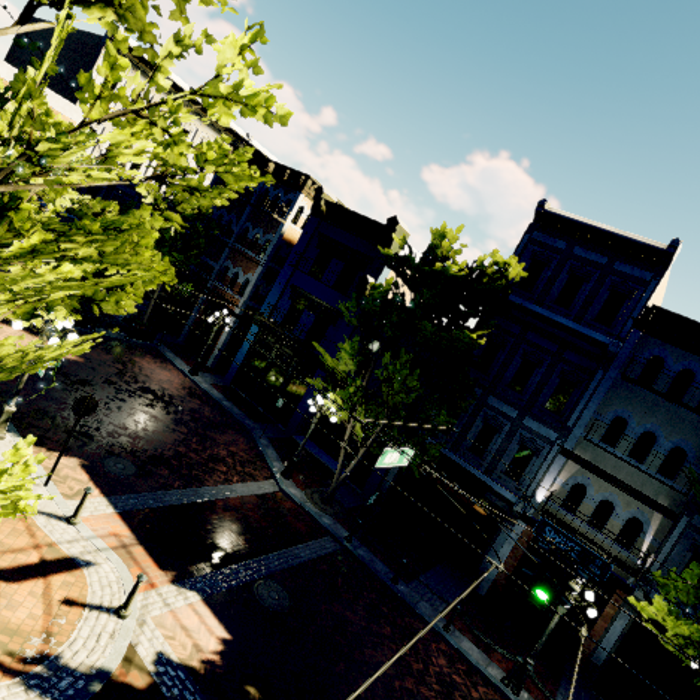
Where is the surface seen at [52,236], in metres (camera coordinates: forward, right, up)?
(5.14, -3.15, 1.21)

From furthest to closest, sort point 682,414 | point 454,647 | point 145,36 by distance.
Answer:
point 682,414
point 454,647
point 145,36

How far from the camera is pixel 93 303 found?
17.9 feet

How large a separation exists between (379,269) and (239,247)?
9.66 metres

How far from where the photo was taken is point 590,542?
1616 centimetres

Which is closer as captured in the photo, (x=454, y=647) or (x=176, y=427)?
(x=454, y=647)

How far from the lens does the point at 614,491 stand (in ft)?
54.4

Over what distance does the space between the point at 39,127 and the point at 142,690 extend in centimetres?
869

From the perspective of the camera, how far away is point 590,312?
17.9m

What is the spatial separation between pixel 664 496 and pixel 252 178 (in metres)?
17.1

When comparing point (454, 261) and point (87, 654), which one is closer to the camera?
point (87, 654)

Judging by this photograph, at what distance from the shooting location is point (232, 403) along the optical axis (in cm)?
2327

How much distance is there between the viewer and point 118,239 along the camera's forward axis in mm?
5060

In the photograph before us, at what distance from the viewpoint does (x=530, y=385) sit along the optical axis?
18828mm

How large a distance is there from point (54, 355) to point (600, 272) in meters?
18.2

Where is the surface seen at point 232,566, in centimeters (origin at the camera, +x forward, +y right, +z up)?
(1233, -298, -548)

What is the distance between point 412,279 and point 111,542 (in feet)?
42.5

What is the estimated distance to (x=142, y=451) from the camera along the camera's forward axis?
1534cm

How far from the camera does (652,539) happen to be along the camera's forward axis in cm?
1581

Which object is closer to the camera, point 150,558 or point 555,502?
point 150,558

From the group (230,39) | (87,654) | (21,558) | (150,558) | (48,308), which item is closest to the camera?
(230,39)

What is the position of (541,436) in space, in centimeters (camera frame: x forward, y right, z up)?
(1787, 721, -324)

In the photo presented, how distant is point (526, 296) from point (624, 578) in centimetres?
1060
